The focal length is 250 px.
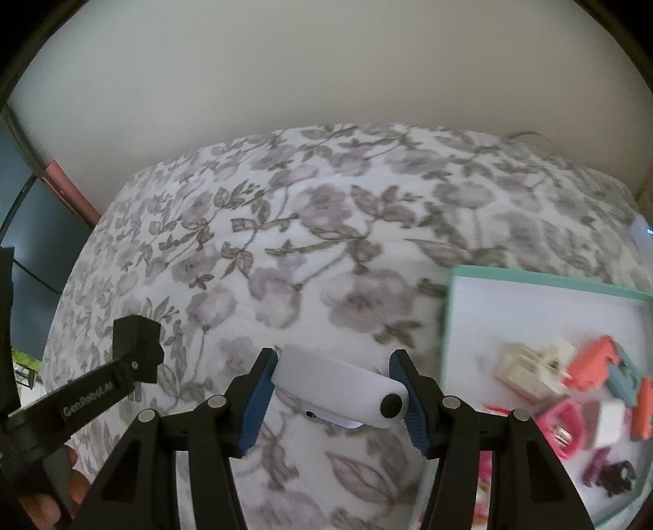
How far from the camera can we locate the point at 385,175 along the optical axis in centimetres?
26.7

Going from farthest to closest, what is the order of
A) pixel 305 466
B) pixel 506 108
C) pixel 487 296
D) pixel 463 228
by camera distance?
pixel 506 108
pixel 463 228
pixel 487 296
pixel 305 466

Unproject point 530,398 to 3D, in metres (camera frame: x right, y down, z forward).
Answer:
(0.149, 0.084, 0.129)

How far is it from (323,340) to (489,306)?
13.9 centimetres

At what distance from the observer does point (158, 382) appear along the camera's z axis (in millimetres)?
211

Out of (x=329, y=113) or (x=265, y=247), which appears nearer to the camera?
(x=265, y=247)

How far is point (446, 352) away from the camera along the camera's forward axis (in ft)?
0.473

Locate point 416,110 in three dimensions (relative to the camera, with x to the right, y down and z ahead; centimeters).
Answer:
(13.9, -28.8, 31.6)

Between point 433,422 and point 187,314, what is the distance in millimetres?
258

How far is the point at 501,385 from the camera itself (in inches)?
5.74

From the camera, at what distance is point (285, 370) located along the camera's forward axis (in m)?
0.092

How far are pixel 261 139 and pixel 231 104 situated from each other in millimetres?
121

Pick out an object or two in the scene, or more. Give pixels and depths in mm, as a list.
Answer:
- teal tray [547,278]: 147 mm

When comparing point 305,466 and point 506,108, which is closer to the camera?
point 305,466

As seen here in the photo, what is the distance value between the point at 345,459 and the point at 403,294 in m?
0.138

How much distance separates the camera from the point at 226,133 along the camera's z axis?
0.436m

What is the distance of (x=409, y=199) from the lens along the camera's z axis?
243 mm

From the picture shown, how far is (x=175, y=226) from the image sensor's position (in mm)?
328
